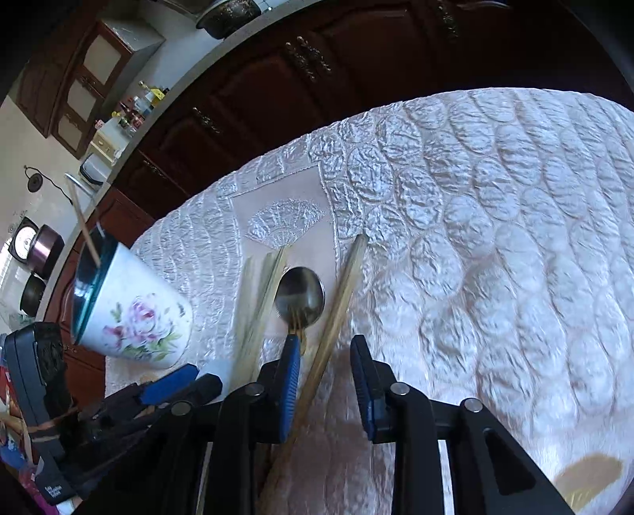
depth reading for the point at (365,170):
16.0 cm.
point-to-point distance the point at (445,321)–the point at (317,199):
12.7 cm.
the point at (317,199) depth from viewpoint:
18.2 cm.
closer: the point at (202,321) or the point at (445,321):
The point at (445,321).
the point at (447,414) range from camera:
6.8 cm.
